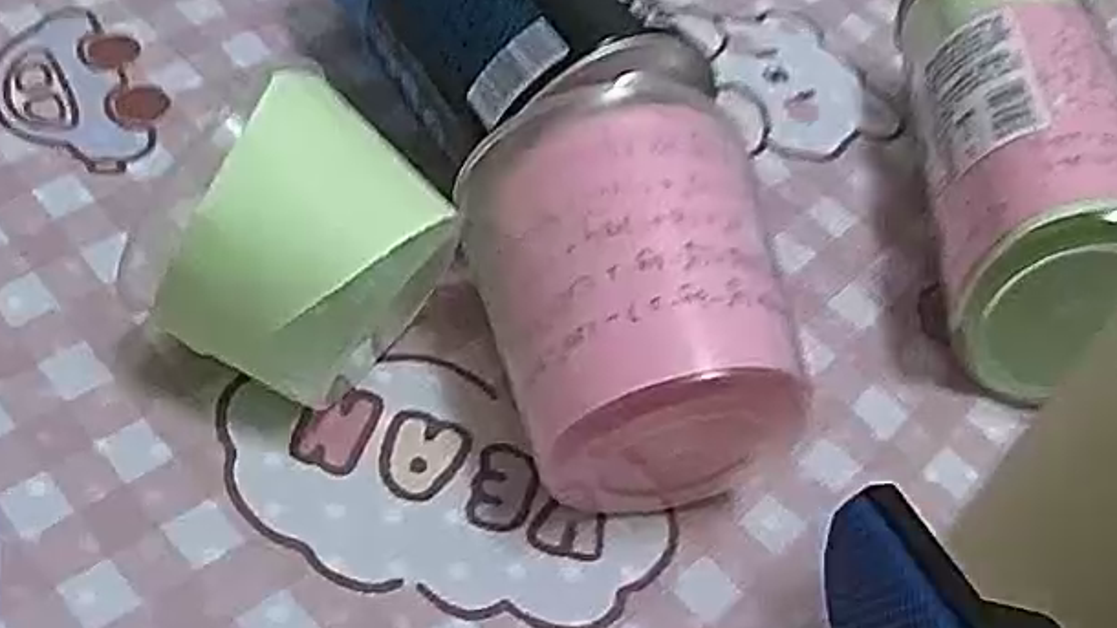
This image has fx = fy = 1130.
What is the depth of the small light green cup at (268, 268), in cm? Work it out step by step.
Physical size ≈ 5.5 cm
Edge pixels: (193, 351), (386, 141)
Size in the image = sqrt((386 - 193)^2 + (351 - 141)^2) = 285 px
Depth = focal length * physical size / size in the image = 1130 * 5.5 / 285 = 21.8 cm
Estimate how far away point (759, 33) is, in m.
0.36
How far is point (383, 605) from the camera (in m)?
0.20
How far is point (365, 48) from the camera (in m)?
0.33
